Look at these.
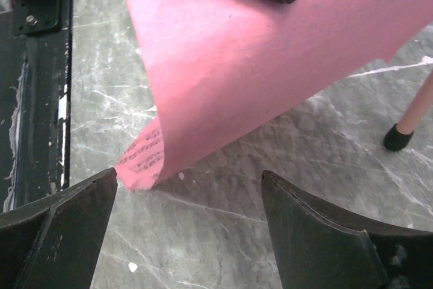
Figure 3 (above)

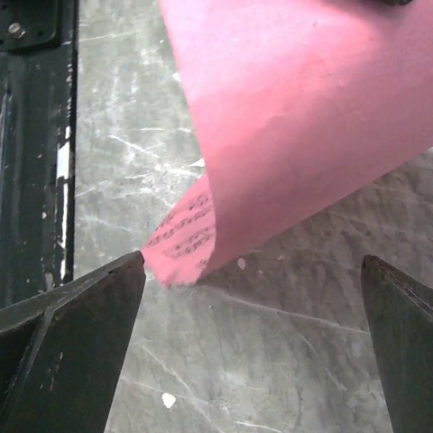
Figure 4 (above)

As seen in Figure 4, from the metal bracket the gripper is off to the right.
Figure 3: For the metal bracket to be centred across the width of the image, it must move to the right.
